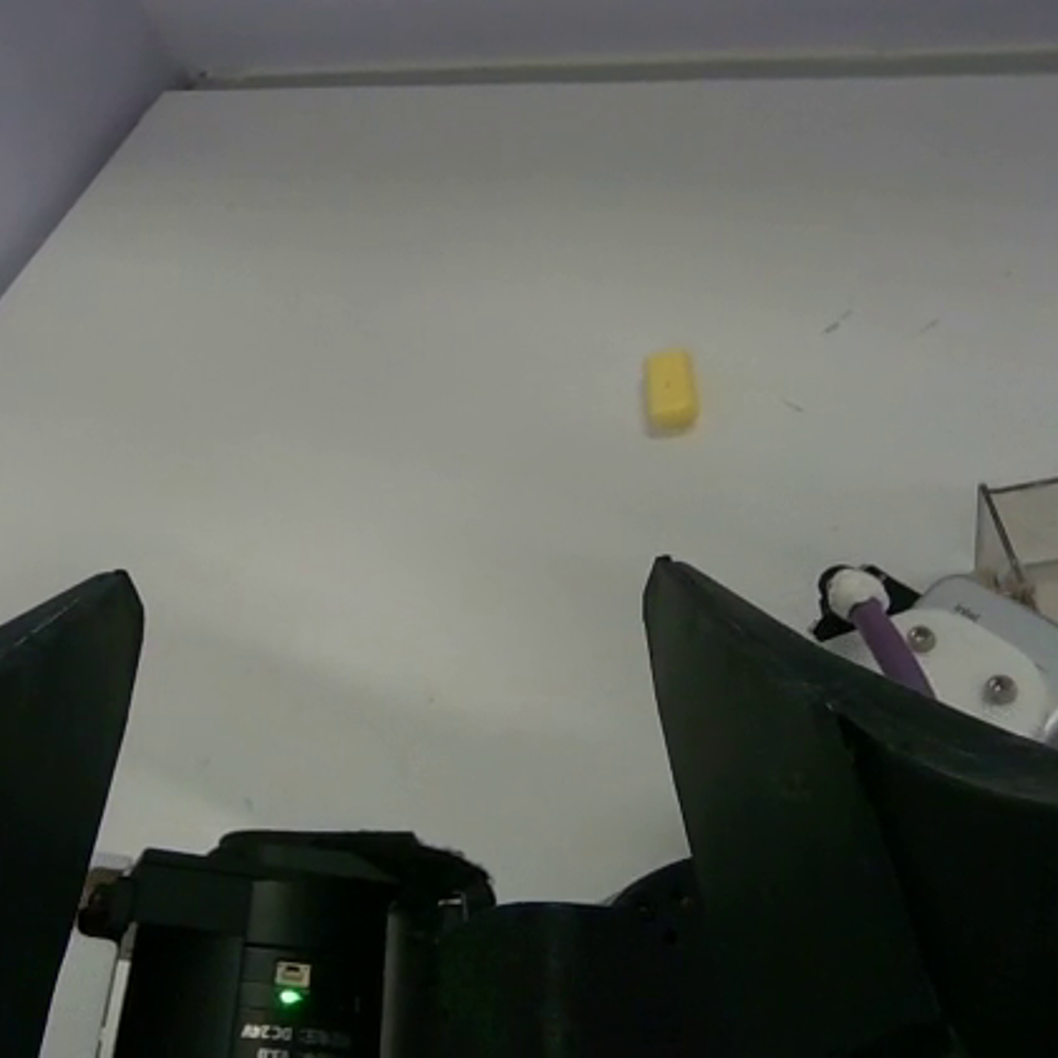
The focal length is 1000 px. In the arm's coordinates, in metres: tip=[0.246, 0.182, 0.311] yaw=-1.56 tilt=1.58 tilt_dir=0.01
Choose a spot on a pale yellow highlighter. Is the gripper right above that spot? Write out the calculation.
Pale yellow highlighter: at (668, 371)
Spot straight below the gripper: (717, 998)
Gap right in the picture ≈ 0.033 m (as if seen from straight overhead; perspective puts the point's pixel left of the landing spot)
Gap up in the picture ≈ 0.277 m
Picture right, in the arm's axes = (cos(yaw), sin(yaw)) = (cos(-1.56), sin(-1.56)) = (0.011, -1.000)
Picture up, in the arm's axes = (-sin(yaw), cos(yaw)) = (1.000, 0.011)
Move = gap right * picture right + gap up * picture up = 0.033 * (0.011, -1.000) + 0.277 * (1.000, 0.011) = (0.277, -0.030) m
Target = tip + move = (0.246, 0.182) + (0.277, -0.030) = (0.523, 0.152) m
Length of the move = sqrt(0.277^2 + (-0.030)^2) = 0.279 m
Lined up (within 0.02 m)? 0.279 >= 0.02, so no
